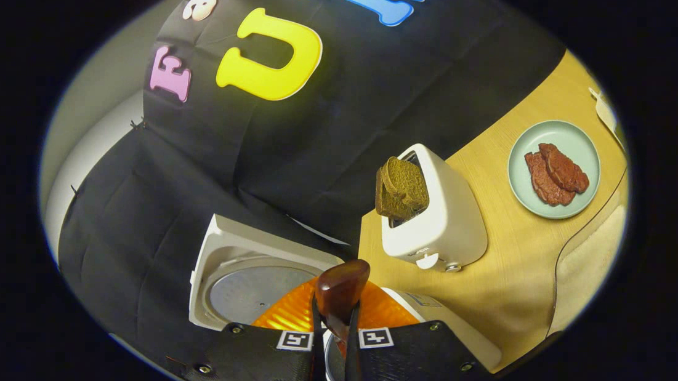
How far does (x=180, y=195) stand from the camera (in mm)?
713

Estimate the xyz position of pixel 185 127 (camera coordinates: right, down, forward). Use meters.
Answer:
(-0.609, -0.293, 0.576)

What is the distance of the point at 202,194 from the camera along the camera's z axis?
27.39 inches

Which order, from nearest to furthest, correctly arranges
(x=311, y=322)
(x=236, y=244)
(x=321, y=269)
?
(x=311, y=322) < (x=236, y=244) < (x=321, y=269)

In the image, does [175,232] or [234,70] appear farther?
[175,232]

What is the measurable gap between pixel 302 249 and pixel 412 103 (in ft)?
1.482

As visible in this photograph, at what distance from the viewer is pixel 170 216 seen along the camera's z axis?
0.709 metres

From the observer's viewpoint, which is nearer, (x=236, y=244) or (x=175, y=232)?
(x=236, y=244)

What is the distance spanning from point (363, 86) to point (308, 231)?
0.598m

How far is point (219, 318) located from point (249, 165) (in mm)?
588

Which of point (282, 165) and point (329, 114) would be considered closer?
point (329, 114)

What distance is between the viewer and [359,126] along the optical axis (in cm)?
51.0

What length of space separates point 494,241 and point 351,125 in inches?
18.23

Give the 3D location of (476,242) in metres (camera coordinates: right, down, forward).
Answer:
(0.212, 0.089, 0.242)

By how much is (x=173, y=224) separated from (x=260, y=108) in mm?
780

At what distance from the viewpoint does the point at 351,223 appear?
746 mm

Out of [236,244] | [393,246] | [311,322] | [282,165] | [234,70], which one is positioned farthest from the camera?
[282,165]

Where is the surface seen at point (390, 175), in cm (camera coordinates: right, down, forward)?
(7.5, -2.6, 28.2)

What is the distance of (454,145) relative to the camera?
482 mm

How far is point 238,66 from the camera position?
0.413 m

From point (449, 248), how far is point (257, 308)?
27.9 centimetres

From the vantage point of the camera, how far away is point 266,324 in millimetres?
71

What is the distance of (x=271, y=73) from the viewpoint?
16.88 inches
